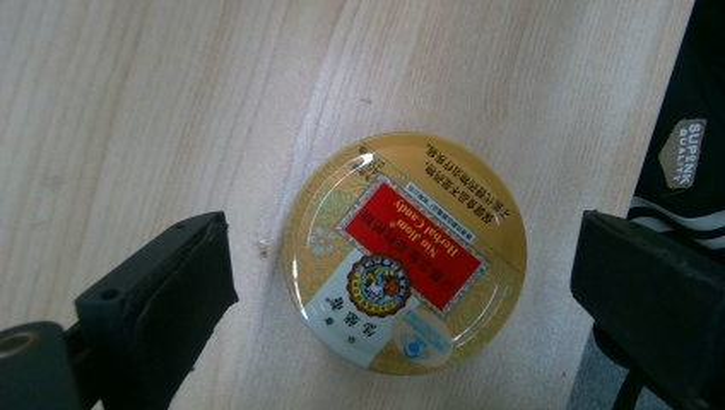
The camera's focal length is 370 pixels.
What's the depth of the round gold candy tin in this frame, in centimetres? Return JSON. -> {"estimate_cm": 10.4}
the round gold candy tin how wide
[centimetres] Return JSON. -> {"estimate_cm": 6.8}
